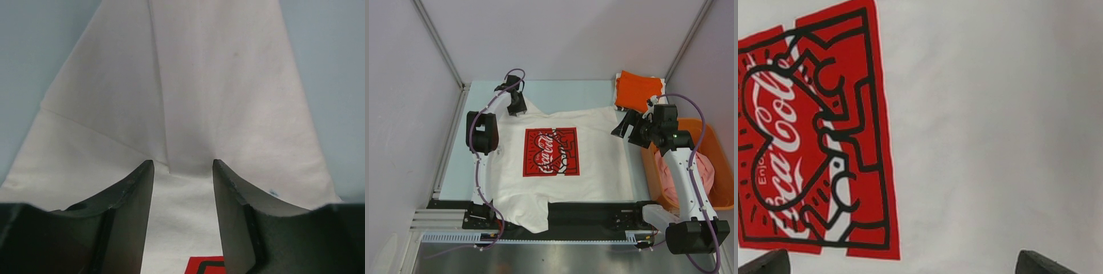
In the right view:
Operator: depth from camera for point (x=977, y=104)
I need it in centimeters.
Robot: 36.7 cm
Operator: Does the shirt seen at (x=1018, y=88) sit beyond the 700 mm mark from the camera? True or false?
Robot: false
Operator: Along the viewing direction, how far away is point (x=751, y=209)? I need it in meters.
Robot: 0.521 m
